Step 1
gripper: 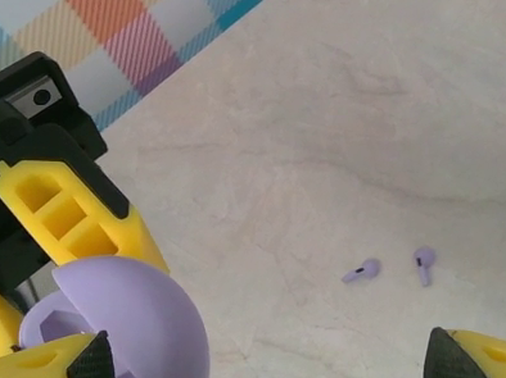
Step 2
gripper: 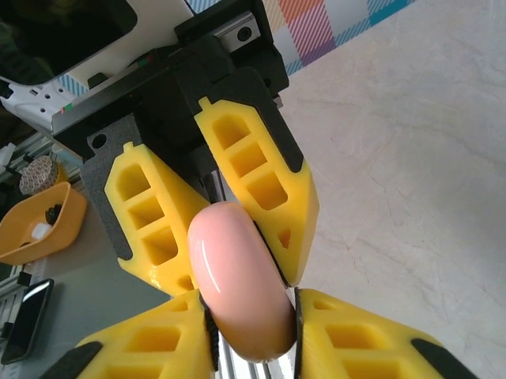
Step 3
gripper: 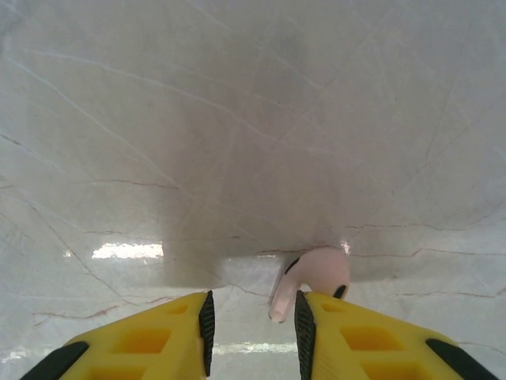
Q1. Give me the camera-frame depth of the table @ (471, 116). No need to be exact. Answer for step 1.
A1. 20 inches

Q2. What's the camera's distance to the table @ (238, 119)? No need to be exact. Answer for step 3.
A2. 3 inches

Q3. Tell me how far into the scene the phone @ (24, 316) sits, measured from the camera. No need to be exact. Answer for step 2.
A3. 24 inches

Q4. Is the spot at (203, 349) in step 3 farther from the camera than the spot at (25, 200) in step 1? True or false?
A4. False

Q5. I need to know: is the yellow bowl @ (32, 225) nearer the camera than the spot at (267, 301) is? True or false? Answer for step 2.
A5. False

